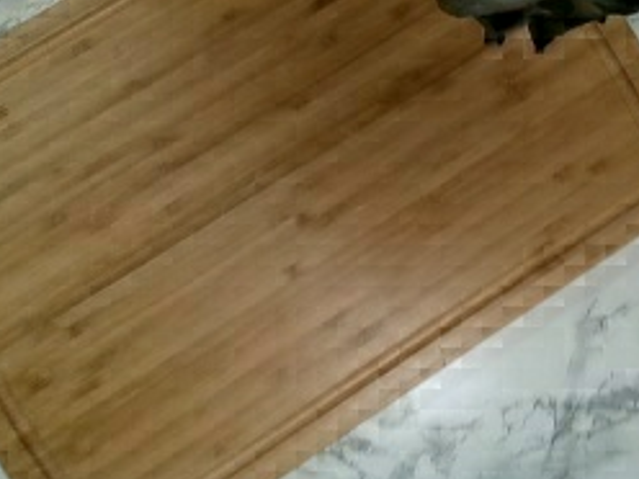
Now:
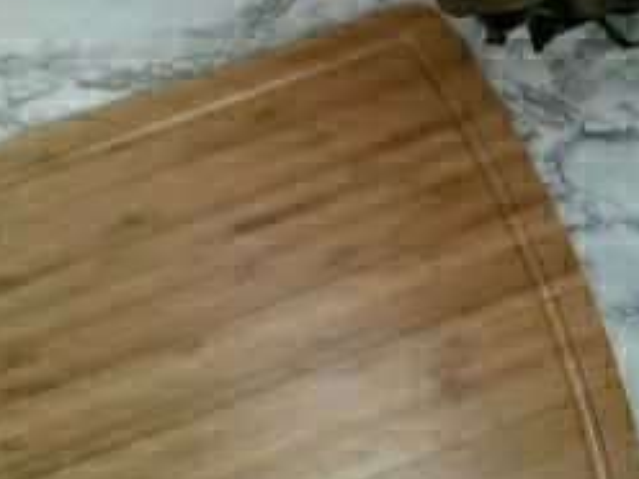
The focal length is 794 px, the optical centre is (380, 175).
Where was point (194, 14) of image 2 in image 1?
out of view
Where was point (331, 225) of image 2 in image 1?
out of view
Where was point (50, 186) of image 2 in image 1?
[152, 4]
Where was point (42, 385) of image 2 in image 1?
[187, 156]
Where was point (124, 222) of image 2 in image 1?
[221, 19]
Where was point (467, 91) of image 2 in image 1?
out of view
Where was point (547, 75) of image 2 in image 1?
out of view
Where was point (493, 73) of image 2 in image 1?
out of view
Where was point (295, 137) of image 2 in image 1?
out of view
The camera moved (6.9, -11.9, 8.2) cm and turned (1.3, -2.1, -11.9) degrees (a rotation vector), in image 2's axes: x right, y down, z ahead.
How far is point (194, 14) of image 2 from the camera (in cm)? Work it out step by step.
Same point in image 1: out of view, so can't triangulate
Depth ≈ 43.2 cm
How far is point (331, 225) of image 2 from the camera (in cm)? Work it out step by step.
Same point in image 1: out of view, so can't triangulate
Depth ≈ 38.8 cm
